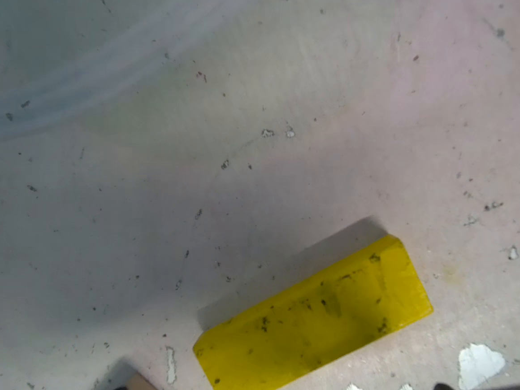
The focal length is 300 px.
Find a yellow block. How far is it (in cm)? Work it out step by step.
Position in the image: (363, 297)
Edge pixels: (206, 375), (415, 271)
Span in pixels = √((415 - 206)² + (375 - 271)²) = 233 px
Actual span ≈ 9.0 cm
Depth = focal length × actual span / span in pixels = 300 × 9.0 / 233 = 11.6 cm
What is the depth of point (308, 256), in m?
0.126
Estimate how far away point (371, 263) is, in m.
0.112
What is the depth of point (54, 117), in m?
0.125
